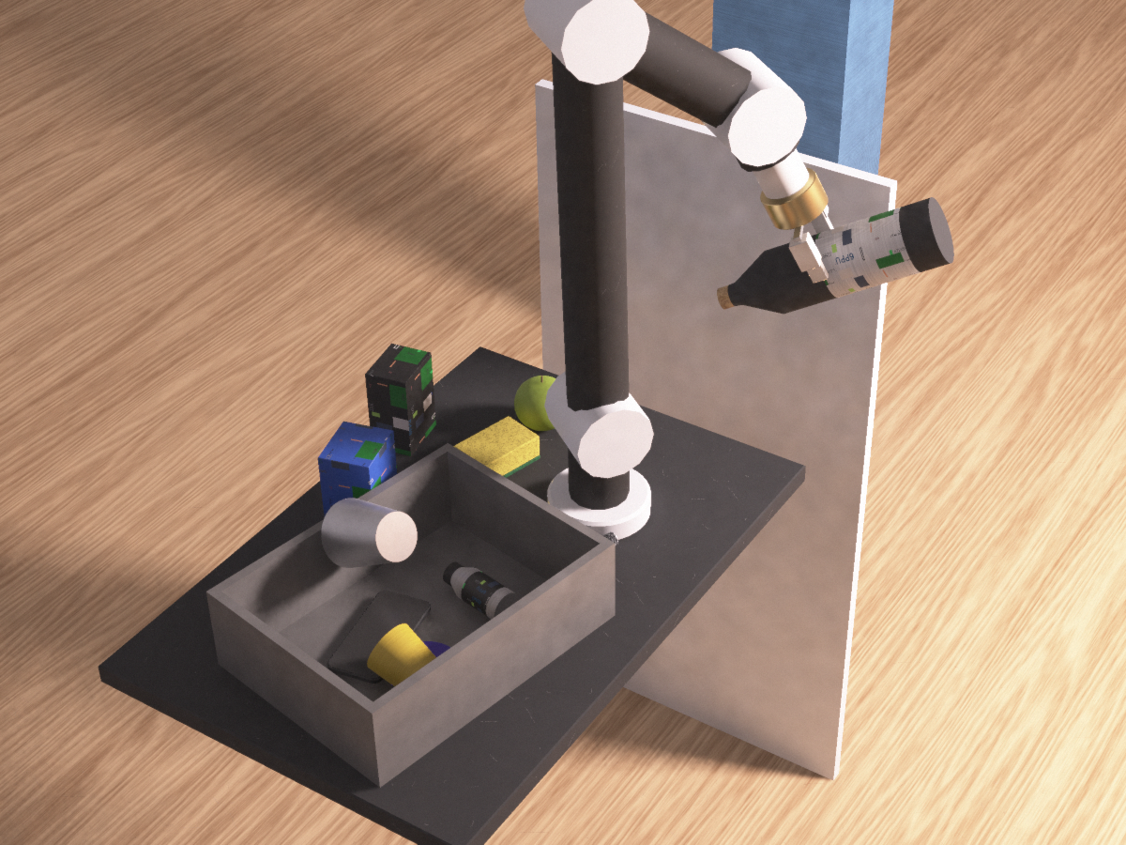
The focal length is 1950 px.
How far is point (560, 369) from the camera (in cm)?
316.1
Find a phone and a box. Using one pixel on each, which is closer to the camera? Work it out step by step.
Phone: pixel (372, 630), depth ≈ 243.8 cm
Box: pixel (402, 396), depth ≈ 268.6 cm
Compare the depths: 243.8 < 268.6
Answer: phone
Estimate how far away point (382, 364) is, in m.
2.71
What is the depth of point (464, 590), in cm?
246.7
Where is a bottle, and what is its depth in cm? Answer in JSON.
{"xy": [479, 590], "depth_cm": 245.4}
